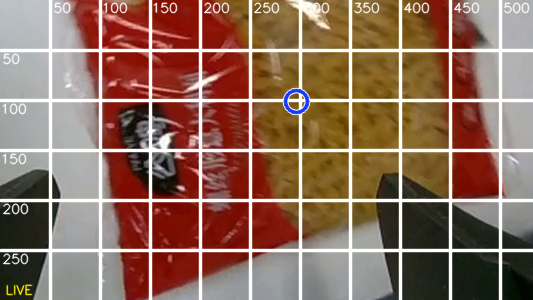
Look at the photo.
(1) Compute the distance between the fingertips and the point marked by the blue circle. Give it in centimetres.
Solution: 14 centimetres
